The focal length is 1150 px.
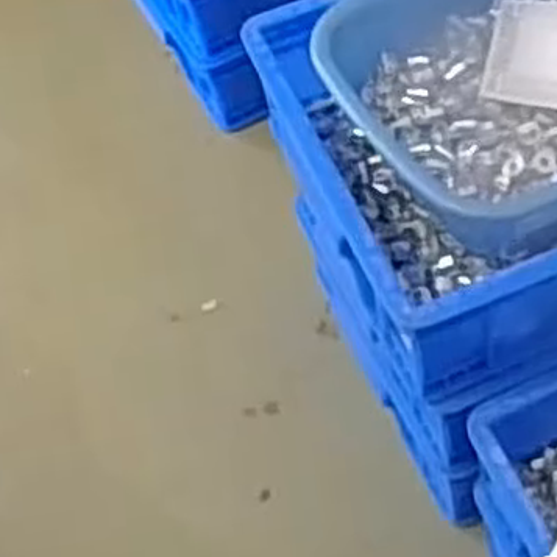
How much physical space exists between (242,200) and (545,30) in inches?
16.86

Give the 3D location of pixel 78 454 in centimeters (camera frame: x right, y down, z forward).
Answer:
(-16.9, 14.9, 103.7)

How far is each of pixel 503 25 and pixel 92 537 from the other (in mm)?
522

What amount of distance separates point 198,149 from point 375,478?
1.382 ft

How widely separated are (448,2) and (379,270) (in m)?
0.277

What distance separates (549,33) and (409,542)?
0.434 meters

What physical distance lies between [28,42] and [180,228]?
12.93 inches

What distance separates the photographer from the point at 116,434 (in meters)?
1.043

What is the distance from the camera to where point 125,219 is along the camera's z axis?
1.219 meters

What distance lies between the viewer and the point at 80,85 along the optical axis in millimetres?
1295

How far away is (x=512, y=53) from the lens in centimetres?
83.8

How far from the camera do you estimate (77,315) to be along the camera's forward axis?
45.26 inches

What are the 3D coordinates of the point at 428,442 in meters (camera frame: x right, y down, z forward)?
(0.114, 0.123, 0.888)

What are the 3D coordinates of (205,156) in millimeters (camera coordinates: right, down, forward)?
(-77, -130, 1232)

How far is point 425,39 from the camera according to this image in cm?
88.5

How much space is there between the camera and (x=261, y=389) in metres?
1.044

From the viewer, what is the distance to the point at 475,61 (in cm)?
85.1

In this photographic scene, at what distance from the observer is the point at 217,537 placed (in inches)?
37.80
